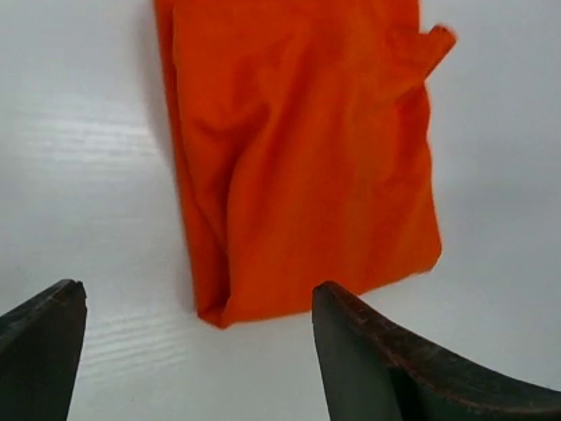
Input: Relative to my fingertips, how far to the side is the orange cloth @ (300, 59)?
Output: Compared with the fingertips, the orange cloth @ (300, 59) sits off to the side by 1.9 inches right.
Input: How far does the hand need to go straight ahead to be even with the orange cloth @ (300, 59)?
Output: Projected onto the approach axis, the distance from the fingertips to the orange cloth @ (300, 59) comes to 6.5 inches.
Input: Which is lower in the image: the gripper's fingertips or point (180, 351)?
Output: Point (180, 351) is lower in the image.
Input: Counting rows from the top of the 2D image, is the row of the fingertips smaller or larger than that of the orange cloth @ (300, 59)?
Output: The row number is larger for the fingertips.
